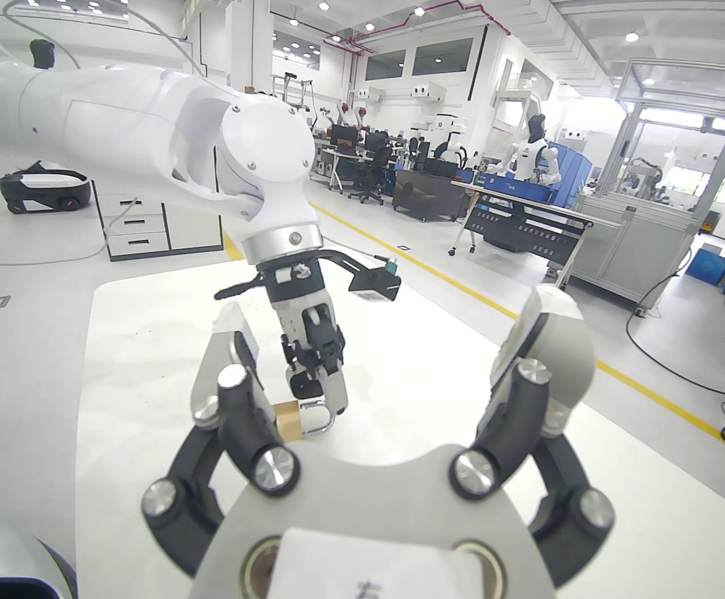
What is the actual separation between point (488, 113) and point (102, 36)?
6719mm

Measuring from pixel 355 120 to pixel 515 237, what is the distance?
5.22 meters

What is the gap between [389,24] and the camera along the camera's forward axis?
566.6cm

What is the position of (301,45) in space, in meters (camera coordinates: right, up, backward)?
(-1.512, 5.330, -5.713)

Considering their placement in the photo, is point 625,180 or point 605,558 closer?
point 605,558

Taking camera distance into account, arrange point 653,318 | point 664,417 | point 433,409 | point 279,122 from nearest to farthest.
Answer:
point 279,122 → point 433,409 → point 664,417 → point 653,318

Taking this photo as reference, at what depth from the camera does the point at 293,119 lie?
0.735 feet

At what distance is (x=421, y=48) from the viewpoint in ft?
18.20

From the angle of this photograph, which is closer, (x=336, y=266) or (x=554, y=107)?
(x=336, y=266)

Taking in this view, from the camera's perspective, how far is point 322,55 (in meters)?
5.95

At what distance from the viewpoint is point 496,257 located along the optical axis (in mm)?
3114

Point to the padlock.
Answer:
(289, 422)

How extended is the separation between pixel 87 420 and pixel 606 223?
8.923 ft

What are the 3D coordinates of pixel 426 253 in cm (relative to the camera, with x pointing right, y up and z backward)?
(61.8, 35.1, -290.8)

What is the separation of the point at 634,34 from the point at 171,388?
6551mm

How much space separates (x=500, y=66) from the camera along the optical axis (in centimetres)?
485.2

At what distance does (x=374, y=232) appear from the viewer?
3.35m

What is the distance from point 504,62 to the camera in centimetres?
486.7
